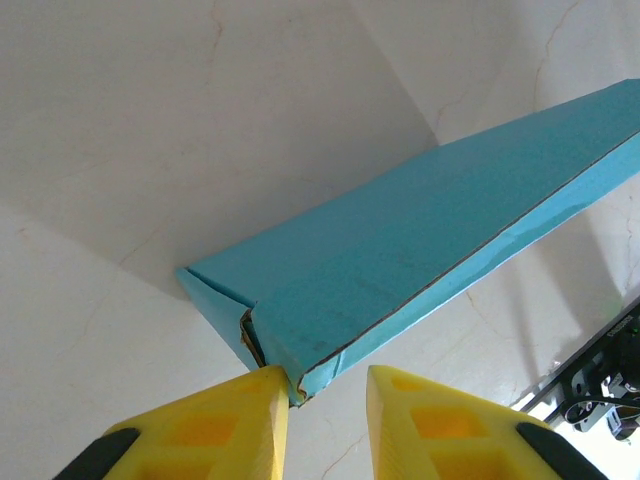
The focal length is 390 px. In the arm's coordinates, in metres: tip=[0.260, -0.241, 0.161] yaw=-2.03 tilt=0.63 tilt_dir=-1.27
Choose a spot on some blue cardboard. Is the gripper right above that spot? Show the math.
Blue cardboard: pixel (314, 292)
Going straight down, the gripper lands at: (327, 385)
Error right in the image ≈ 0.003 m
Error up in the image ≈ 0.021 m
Image right, in the arm's axes = (cos(yaw), sin(yaw)) = (cos(-2.03), sin(-2.03)) = (-0.443, -0.896)
Image up, in the arm's axes = (-sin(yaw), cos(yaw)) = (0.896, -0.443)
Move = error right * image right + error up * image up = 0.003 * (-0.443, -0.896) + 0.021 * (0.896, -0.443) = (0.017, -0.012) m
Goal = tip + move = (0.260, -0.241) + (0.017, -0.012) = (0.277, -0.253) m
Distance to move = sqrt(0.017^2 + (-0.012)^2) = 0.021 m
Lined up (within 0.02 m)? 0.021 >= 0.02, so no
